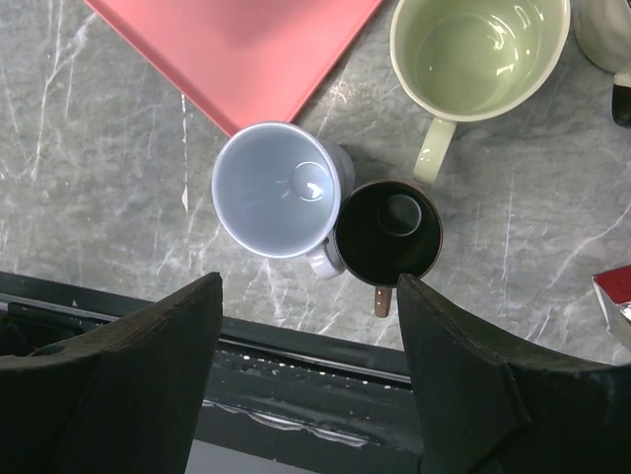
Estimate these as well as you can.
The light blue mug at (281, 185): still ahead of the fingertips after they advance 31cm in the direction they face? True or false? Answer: false
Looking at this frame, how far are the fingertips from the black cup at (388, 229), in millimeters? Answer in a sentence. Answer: The separation between the fingertips and the black cup at (388, 229) measures 177mm.
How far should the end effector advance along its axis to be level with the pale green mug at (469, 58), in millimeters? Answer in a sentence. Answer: Looking down the gripper's axis, the fingertips are behind the pale green mug at (469, 58) by 192mm.
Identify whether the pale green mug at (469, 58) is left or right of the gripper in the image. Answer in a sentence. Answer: In the photo, the pale green mug at (469, 58) is found to the right of the gripper.
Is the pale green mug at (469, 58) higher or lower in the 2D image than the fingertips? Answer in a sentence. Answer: The pale green mug at (469, 58) is higher in the 2D image.
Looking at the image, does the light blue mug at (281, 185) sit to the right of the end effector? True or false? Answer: false
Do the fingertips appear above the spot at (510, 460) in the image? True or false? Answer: True.
